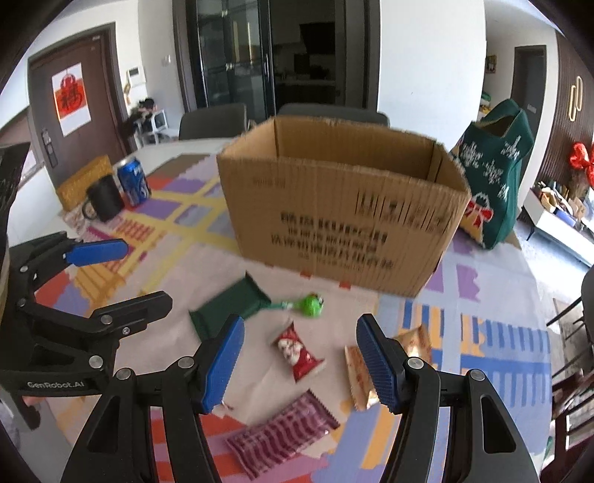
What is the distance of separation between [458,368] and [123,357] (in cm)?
38.6

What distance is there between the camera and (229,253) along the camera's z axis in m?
0.312

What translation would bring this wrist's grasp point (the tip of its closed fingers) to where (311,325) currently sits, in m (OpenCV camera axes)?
(0.010, 0.037, 0.105)

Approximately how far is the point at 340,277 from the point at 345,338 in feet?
0.236

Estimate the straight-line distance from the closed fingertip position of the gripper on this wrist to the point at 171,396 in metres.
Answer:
0.086

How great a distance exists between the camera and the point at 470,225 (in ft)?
0.952

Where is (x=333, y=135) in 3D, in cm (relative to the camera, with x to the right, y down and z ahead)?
(4.5, -16.0, 27.4)

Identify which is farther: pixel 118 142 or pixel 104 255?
pixel 118 142

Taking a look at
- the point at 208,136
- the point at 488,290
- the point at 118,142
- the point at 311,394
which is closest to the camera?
the point at 311,394

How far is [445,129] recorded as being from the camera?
3.192 feet

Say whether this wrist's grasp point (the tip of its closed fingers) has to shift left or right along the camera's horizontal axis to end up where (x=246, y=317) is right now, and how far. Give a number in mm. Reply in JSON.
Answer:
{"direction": "left", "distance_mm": 59}

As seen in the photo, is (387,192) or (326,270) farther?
(326,270)

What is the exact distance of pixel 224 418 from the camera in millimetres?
165

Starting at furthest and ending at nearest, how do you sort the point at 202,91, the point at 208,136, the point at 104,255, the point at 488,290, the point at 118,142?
the point at 118,142, the point at 202,91, the point at 208,136, the point at 488,290, the point at 104,255

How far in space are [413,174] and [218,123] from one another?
0.847 metres

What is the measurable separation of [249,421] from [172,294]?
0.613 ft

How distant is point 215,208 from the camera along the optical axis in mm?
394

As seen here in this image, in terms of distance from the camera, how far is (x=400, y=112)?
40.30 inches

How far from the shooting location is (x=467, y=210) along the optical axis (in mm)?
285

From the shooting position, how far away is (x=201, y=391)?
0.064 meters

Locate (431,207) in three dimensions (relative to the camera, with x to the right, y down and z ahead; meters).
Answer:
(0.102, -0.038, 0.155)

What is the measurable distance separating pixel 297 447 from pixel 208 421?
0.282 feet

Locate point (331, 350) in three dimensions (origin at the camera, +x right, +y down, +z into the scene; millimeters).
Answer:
(31, 95, 214)

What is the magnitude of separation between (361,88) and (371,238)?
4.793ft

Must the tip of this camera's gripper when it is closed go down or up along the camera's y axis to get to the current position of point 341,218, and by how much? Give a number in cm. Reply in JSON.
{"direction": "up", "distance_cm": 6.9}

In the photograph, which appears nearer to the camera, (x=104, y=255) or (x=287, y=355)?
(x=104, y=255)

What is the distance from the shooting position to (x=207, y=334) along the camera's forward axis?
0.730ft
